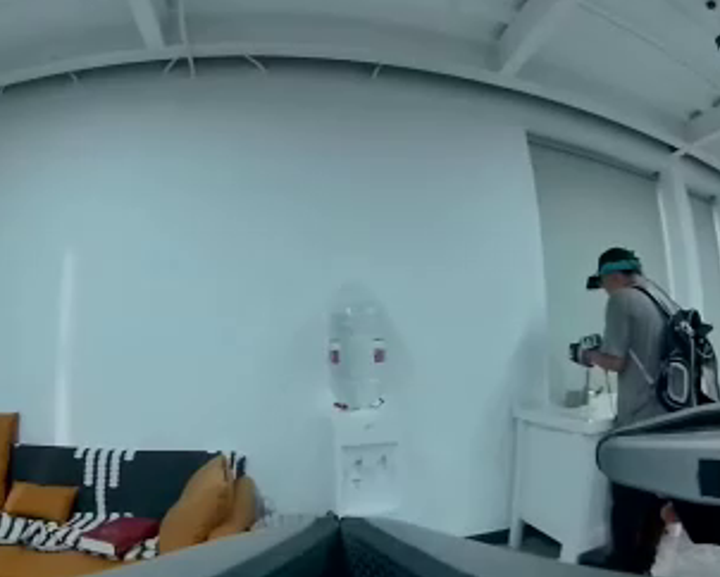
Work out how far pixel x=46, y=67 is from the camera's viewpoint. Report lengths in feet. No need to be exact. 5
Is pixel x=382, y=60 nearer than 3 feet to the camera or not? no
Tell me how far into the scene pixel x=275, y=118 sits, measured from the camera. Report lengths in feet. No need to be exact. 6
From pixel x=363, y=461, how far is pixel x=382, y=60 (feet)? No need to be exact. 7
Give me the range from the camera to pixel x=363, y=461. Report lengths in feet. No need to be exact. 4
I need to know which is nearer the camera, pixel x=480, y=51 or pixel x=156, y=423. pixel x=156, y=423
